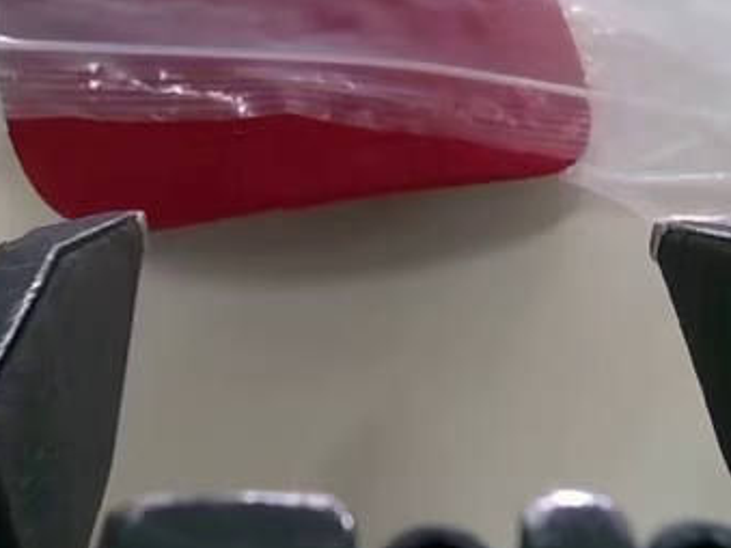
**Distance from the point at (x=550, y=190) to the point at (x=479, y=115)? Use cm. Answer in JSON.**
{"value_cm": 2.7}

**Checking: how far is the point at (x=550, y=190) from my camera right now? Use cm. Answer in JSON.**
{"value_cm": 18.4}

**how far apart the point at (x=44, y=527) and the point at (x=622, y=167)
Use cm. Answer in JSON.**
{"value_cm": 14.7}

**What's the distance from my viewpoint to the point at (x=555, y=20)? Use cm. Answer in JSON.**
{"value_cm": 17.7}

